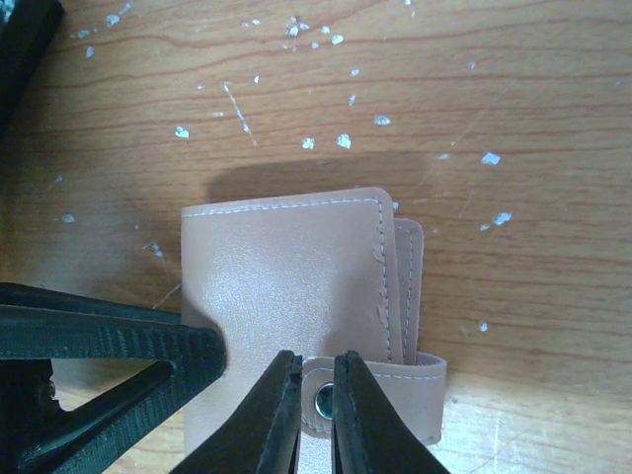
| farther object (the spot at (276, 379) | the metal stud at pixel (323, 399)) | the metal stud at pixel (323, 399) |
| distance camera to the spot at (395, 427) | 0.058m |
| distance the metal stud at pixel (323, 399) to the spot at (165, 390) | 0.048m |
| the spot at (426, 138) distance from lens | 0.119m |
